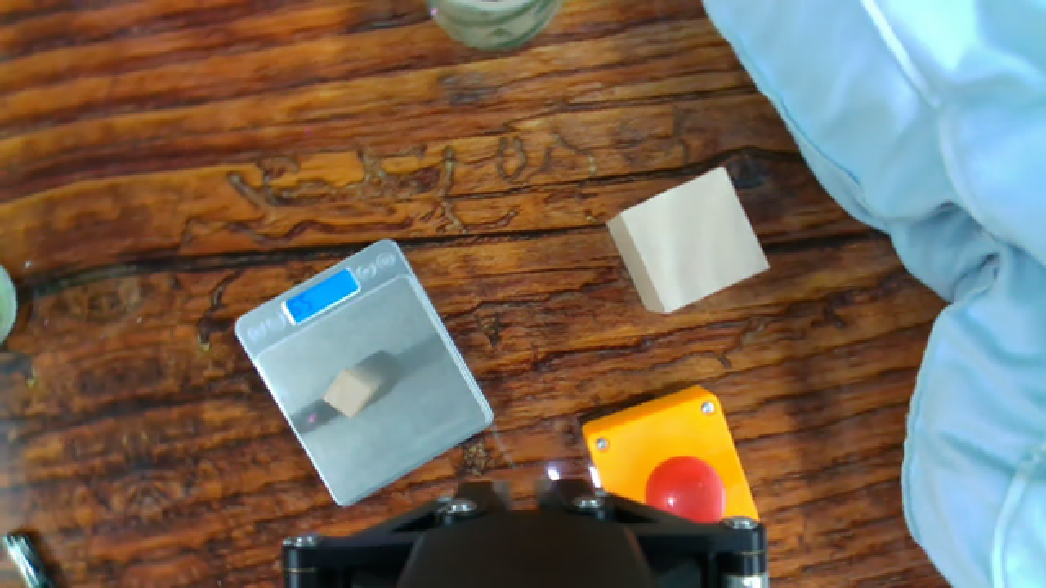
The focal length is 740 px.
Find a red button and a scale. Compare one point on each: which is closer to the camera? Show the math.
Red button: at (683, 482), depth ≈ 35.1 cm
Scale: at (353, 324), depth ≈ 42.1 cm
Compare the depths: 35.1 < 42.1
Answer: red button
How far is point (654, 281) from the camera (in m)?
0.376
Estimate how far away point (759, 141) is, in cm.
43.6
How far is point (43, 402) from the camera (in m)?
0.429
